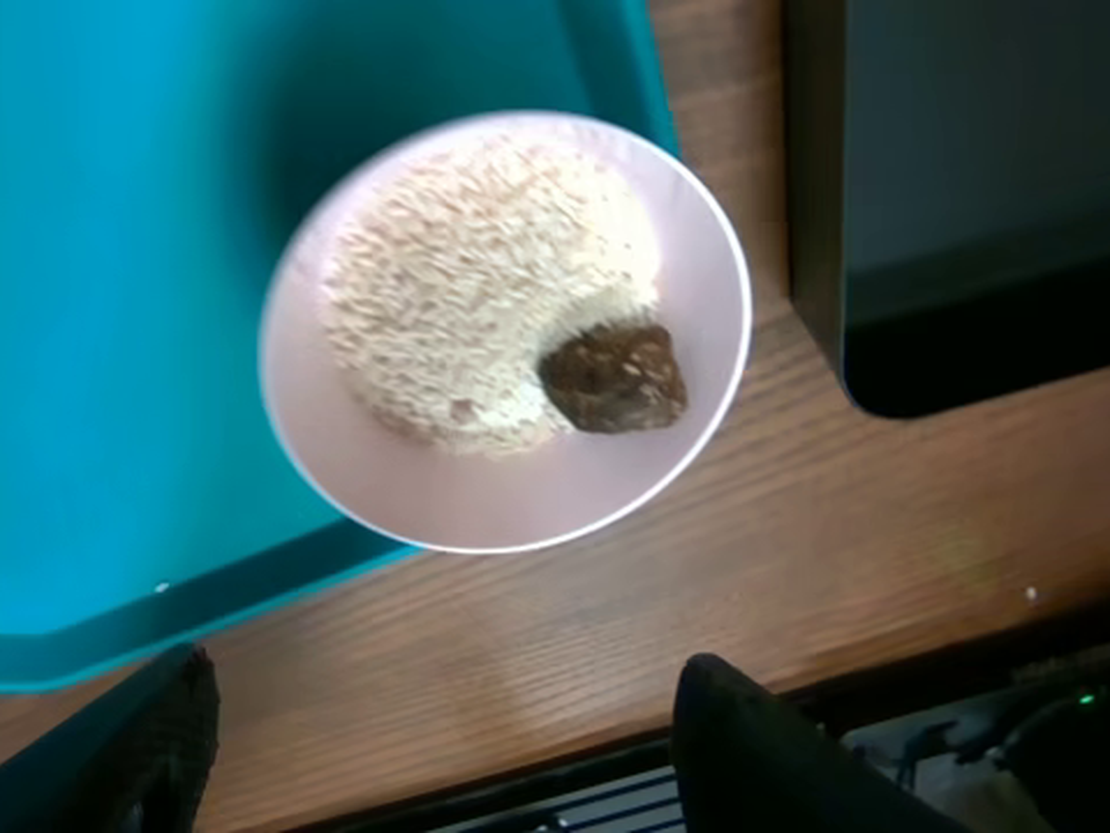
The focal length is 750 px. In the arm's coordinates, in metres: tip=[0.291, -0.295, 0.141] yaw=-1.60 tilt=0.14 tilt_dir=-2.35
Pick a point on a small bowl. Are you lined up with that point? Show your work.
Small bowl: pixel (449, 500)
Where the gripper would land: (398, 289)
Error right in the picture ≈ 0.013 m
Error up in the picture ≈ -0.061 m
Picture right, in the arm's axes = (cos(yaw), sin(yaw)) = (cos(-1.60), sin(-1.60)) = (-0.029, -1.000)
Picture up, in the arm's axes = (-sin(yaw), cos(yaw)) = (1.000, -0.029)
Move = error right * picture right + error up * picture up = 0.013 * (-0.029, -1.000) + (-0.061) * (1.000, -0.029) = (-0.061, -0.011) m
Target = tip + move = (0.291, -0.295) + (-0.061, -0.011) = (0.230, -0.306) m
Length of the move = sqrt((-0.061)^2 + (-0.011)^2) = 0.062 m
Lined up (within 0.02 m)? 0.062 >= 0.02, so no
